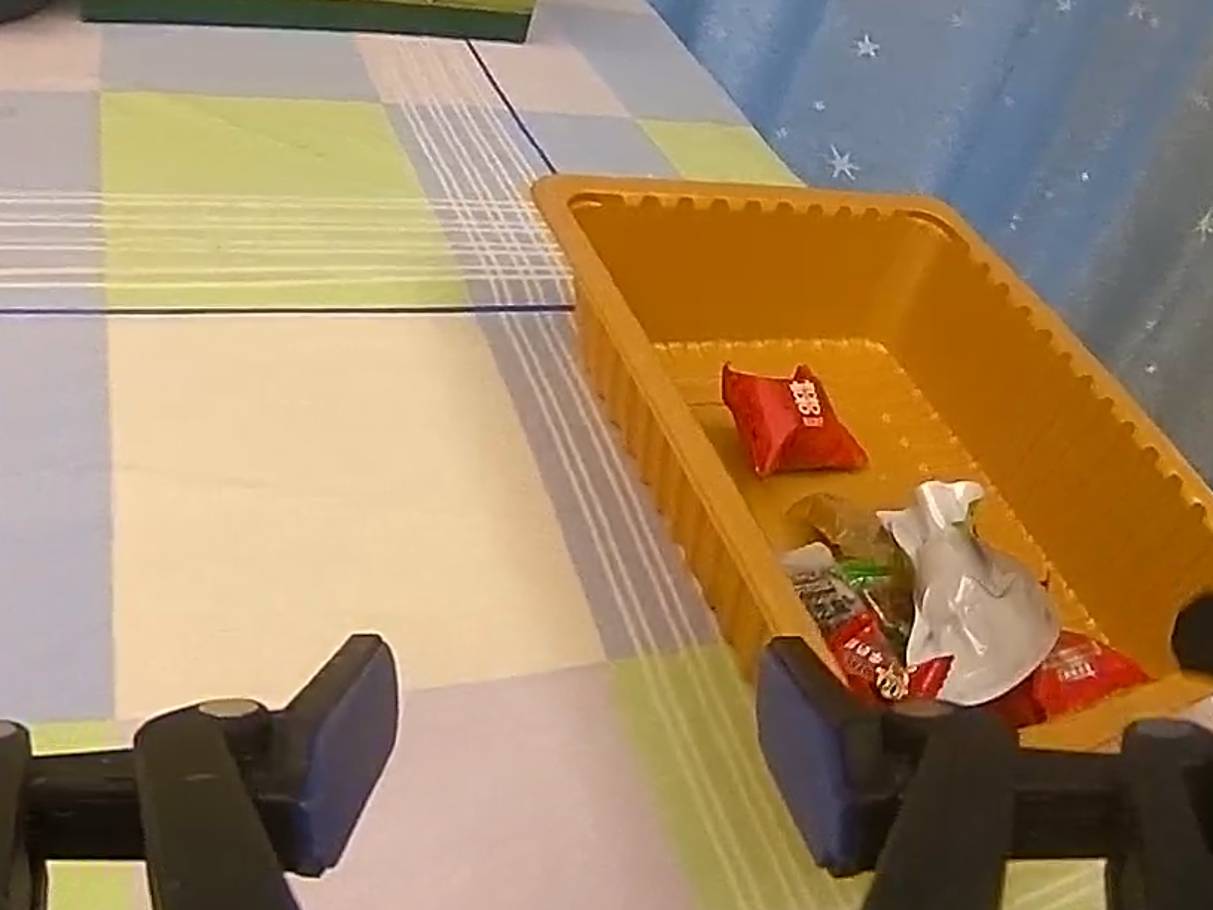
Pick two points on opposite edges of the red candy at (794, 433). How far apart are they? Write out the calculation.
Real size ≈ 3.4 cm
Edges: (790, 379), (798, 469)
Size in the image = sqrt((798 - 790)^2 + (469 - 379)^2) = 90 px
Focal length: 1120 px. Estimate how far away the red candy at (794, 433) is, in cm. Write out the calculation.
Depth = focal length * real size / size in the image = 1120 * 3.4 / 90 = 42.3 cm
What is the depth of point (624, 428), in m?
0.393
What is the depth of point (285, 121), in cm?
51.9
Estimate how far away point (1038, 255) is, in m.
1.092
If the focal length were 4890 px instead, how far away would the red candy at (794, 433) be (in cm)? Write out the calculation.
Depth = focal length * real size / size in the image = 4890 * 3.4 / 90 = 184.7 cm
